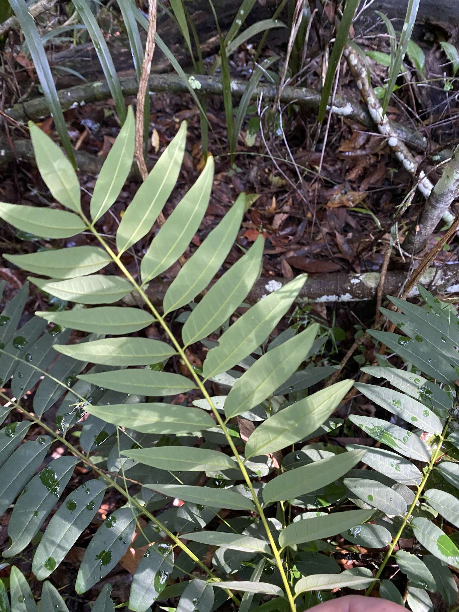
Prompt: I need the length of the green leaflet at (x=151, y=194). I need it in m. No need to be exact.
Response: Roughly 0.09 m

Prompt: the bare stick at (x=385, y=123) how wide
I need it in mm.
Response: Roughly 18 mm

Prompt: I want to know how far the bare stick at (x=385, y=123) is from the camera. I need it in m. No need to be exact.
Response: Roughly 0.68 m

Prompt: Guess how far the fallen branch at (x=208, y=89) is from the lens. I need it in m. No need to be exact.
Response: Roughly 0.69 m

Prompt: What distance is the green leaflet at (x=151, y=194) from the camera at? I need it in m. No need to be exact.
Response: Roughly 0.29 m

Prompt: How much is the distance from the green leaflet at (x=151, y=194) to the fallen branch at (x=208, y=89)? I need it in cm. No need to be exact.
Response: Roughly 48 cm

